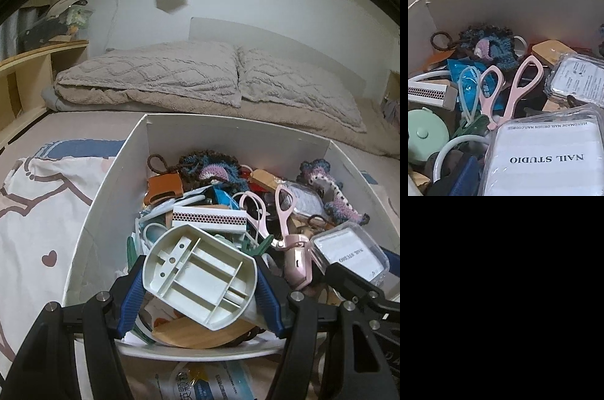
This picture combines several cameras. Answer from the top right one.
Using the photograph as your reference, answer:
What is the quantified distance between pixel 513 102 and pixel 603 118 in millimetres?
86

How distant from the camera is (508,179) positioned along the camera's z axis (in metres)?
0.11

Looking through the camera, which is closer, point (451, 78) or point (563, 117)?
point (563, 117)

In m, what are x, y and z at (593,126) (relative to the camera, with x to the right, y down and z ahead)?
(0.051, 0.017, 0.123)

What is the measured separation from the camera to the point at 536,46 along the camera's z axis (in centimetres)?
28.4

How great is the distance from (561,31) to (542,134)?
0.623 ft

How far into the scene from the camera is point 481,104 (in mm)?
210

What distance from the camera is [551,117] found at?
0.14 metres

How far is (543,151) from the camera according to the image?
0.12 meters

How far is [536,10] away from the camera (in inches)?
10.57

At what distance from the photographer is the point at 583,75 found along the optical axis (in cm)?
19.9

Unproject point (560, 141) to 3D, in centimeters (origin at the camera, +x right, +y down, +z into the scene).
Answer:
(3.0, 2.5, 12.2)

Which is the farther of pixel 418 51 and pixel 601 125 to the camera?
pixel 418 51

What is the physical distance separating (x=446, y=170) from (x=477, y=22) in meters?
0.22

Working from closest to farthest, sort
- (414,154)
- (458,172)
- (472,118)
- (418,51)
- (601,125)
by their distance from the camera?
(458,172) < (601,125) < (414,154) < (472,118) < (418,51)

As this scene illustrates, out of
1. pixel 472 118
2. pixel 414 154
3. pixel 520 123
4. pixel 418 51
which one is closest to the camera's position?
pixel 520 123

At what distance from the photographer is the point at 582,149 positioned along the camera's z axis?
113 mm

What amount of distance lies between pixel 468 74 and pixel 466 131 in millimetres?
68

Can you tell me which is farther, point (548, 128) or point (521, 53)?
point (521, 53)

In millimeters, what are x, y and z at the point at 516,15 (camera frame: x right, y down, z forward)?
(11, -109, 281)

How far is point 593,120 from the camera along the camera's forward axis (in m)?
0.13

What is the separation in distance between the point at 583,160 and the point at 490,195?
5.1 centimetres

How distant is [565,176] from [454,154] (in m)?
0.10
